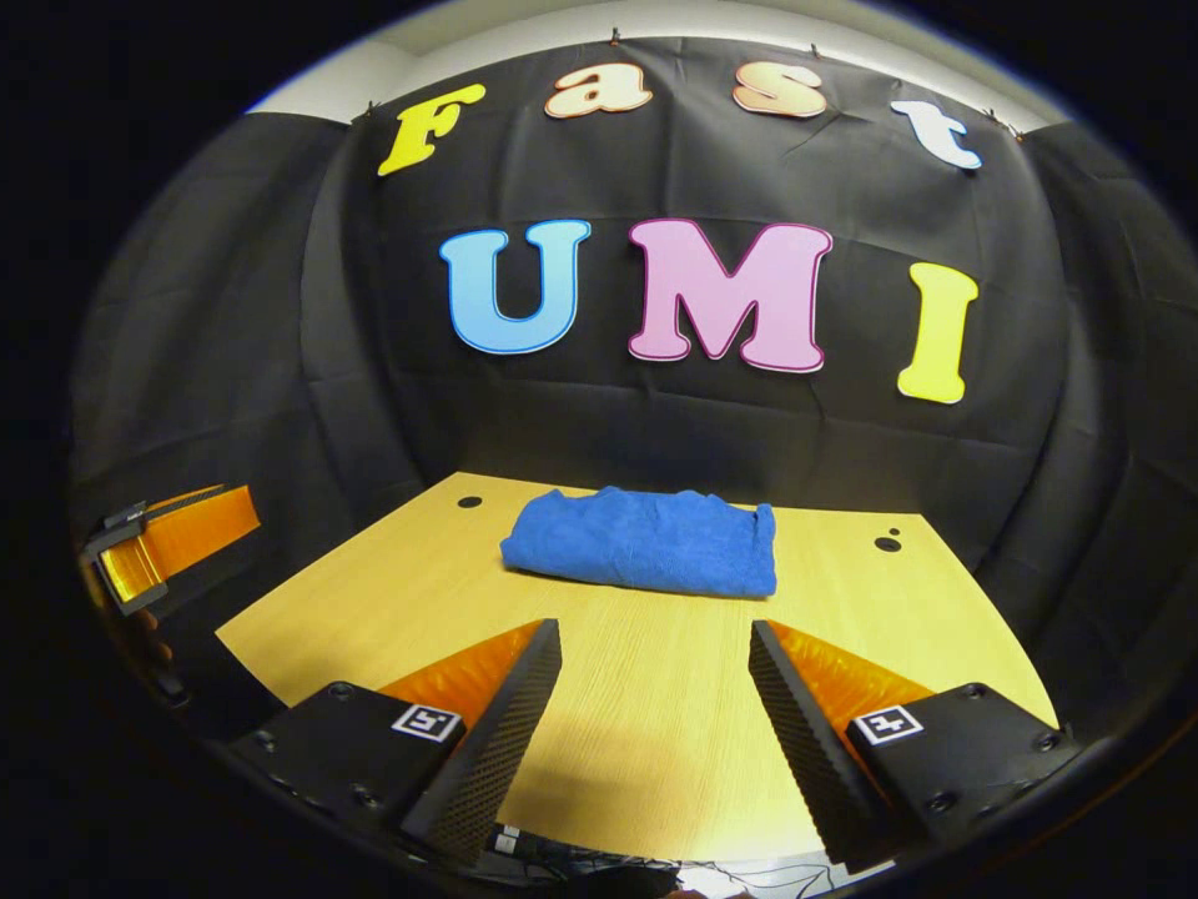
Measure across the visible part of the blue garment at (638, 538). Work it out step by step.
Physical span ~ 42.5 cm
Edge pixels: (512, 528), (773, 550)
Span in the image = sqrt((773 - 512)**2 + (550 - 528)**2) = 262 px
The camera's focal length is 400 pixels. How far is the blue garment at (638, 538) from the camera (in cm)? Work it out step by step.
Distance from the camera = focal length * physical span / span in the image = 400 * 42.5 / 262 = 64.9 cm
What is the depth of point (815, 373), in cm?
67.7
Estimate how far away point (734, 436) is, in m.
0.772
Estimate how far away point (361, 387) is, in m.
0.790
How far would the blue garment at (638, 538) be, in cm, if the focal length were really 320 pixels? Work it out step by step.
Distance from the camera = focal length * physical span / span in the image = 320 * 42.5 / 262 = 51.9 cm
